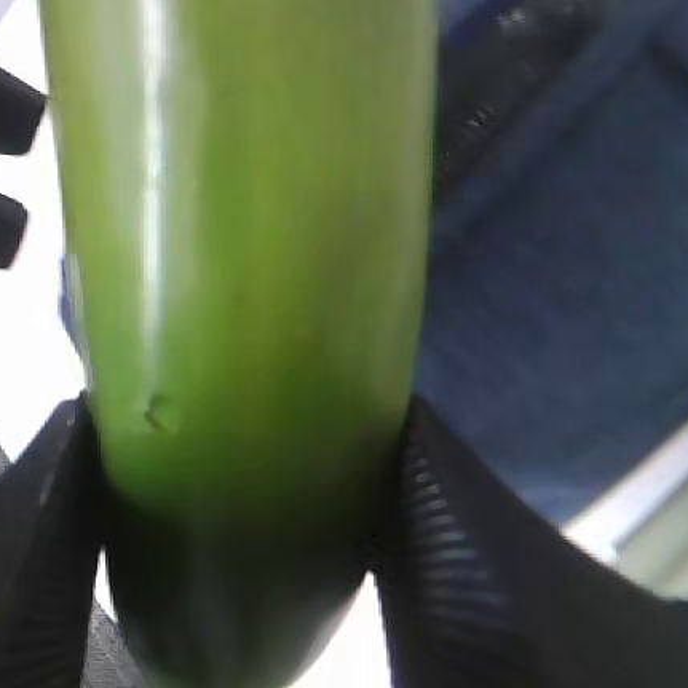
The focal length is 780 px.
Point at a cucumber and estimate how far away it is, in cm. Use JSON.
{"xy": [241, 66], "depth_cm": 7.3}
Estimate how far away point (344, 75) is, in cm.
7.6
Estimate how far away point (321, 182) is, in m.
0.078
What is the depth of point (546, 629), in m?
0.063
